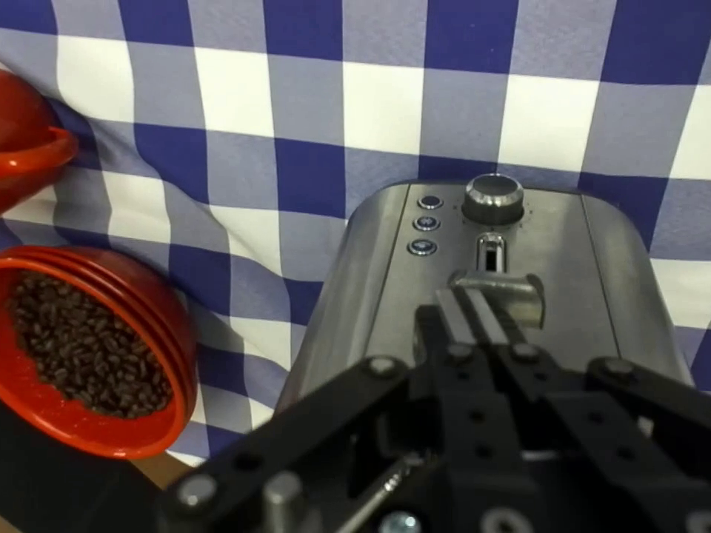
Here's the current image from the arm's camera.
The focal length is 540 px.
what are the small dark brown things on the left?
coffee beans
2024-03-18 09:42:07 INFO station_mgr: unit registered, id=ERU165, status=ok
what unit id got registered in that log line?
ERU165
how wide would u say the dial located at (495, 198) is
roughly 1.0 in
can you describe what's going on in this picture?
a black robot gripper is reaching over a silver toaster, with its fingers right at the lever on the end. the toaster sits on a blue and white checkered cloth. off to the left there's a red container of coffee beans and part of another red item with a handle.
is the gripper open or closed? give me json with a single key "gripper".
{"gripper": "closed"}
